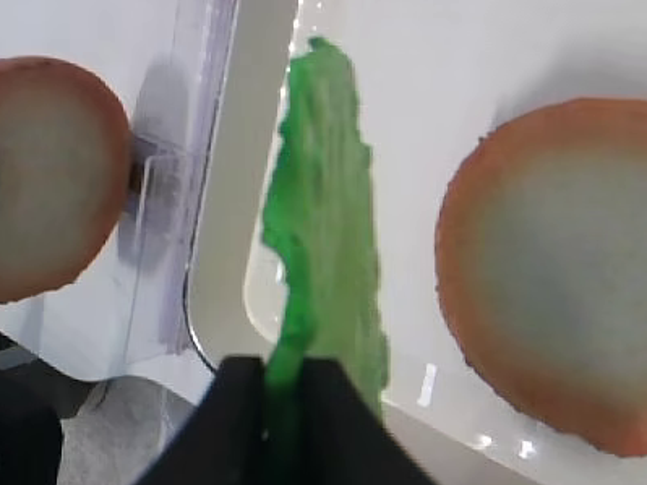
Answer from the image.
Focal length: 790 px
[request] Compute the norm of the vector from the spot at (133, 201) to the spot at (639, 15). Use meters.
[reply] 0.204
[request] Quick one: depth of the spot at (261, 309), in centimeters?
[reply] 30.6
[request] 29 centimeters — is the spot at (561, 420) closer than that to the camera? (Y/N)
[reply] Y
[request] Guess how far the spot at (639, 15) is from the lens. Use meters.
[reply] 0.222
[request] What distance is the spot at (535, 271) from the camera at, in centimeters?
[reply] 22.6
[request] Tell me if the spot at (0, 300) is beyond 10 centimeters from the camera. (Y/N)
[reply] Y
